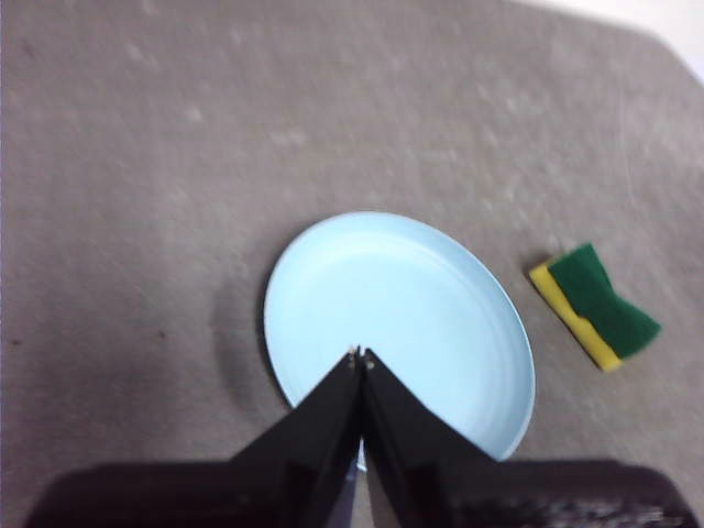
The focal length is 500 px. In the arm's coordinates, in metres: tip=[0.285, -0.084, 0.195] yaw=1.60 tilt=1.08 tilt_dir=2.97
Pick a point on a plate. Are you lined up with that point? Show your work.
Plate: pixel (399, 321)
Spot straight below the gripper: (240, 523)
Gap right in the image ≈ 0.096 m
Gap up in the image ≈ 0.140 m
Image right, in the arm's axes = (cos(yaw), sin(yaw)) = (cos(1.60), sin(1.60)) = (-0.029, 1.000)
Image up, in the arm's axes = (-sin(yaw), cos(yaw)) = (-1.000, -0.029)
Move = gap right × image right + gap up × image up = 0.096 × (-0.029, 1.000) + 0.140 × (-1.000, -0.029) = (-0.143, 0.092) m
Target = tip + move = (0.285, -0.084) + (-0.143, 0.092) = (0.142, 0.008) m
Length of the move = √((-0.143)² + 0.092²) = 0.170 m
Lined up (within 0.02 m)? 0.170 ≥ 0.02, so no
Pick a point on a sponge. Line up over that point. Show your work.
Sponge: pixel (594, 305)
Spot straight below the gripper: (240, 523)
Gap right in the image ≈ 0.275 m
Gap up in the image ≈ 0.185 m
Image right, in the arm's axes = (cos(yaw), sin(yaw)) = (cos(1.60), sin(1.60)) = (-0.029, 1.000)
Image up, in the arm's axes = (-sin(yaw), cos(yaw)) = (-1.000, -0.029)
Move = gap right × image right + gap up × image up = 0.275 × (-0.029, 1.000) + 0.185 × (-1.000, -0.029) = (-0.193, 0.270) m
Target = tip + move = (0.285, -0.084) + (-0.193, 0.270) = (0.092, 0.186) m
Length of the move = √((-0.193)² + 0.270²) = 0.332 m
Lined up already (within 0.02 m)? 0.332 ≥ 0.02, so no
